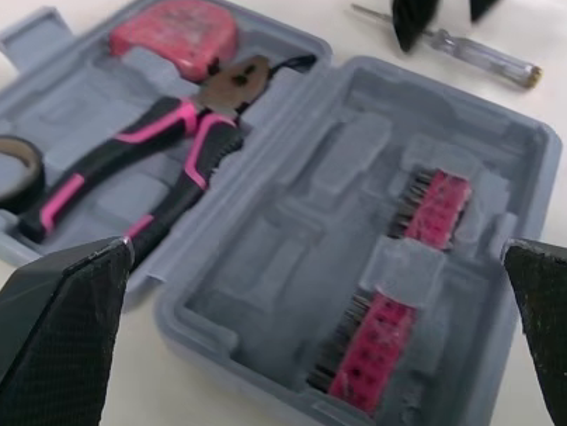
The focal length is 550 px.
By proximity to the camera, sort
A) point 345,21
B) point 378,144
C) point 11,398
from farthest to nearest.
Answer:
point 345,21 > point 378,144 > point 11,398

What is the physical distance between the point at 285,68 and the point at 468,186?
4.58 inches

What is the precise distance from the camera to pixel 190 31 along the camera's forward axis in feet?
0.989

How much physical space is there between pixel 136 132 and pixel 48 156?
0.133 ft

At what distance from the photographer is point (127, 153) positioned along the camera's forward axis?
9.67 inches

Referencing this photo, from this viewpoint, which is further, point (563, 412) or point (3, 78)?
point (3, 78)

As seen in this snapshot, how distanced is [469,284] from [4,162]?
8.12 inches

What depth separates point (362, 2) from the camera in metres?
0.386

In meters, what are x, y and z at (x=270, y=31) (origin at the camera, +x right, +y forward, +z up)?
(-0.008, 0.318, 0.105)

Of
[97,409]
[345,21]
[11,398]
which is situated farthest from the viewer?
[345,21]

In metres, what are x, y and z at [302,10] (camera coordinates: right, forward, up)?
(0.013, 0.367, 0.135)

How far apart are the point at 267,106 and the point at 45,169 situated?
0.362ft

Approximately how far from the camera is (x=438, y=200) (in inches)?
9.76

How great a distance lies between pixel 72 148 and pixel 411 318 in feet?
0.540

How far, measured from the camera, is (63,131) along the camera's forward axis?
10.10 inches

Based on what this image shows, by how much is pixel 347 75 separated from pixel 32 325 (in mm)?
256

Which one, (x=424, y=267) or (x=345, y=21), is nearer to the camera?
(x=424, y=267)

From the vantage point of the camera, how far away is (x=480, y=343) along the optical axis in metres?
0.209

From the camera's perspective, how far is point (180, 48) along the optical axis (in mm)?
293

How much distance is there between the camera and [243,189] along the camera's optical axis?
9.35 inches

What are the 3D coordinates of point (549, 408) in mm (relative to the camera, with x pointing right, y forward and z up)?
(43, 89, -31)

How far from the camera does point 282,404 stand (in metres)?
0.177
